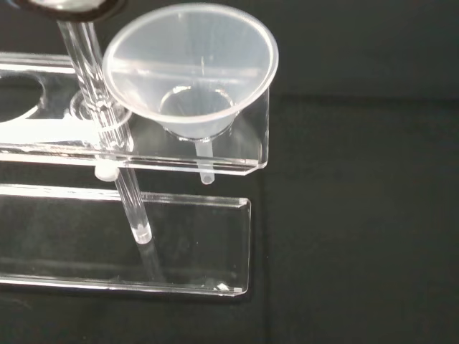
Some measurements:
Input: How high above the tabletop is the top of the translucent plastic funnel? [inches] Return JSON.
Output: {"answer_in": 8.8}
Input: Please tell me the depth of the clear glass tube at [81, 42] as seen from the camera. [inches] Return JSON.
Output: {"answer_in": 8.6}
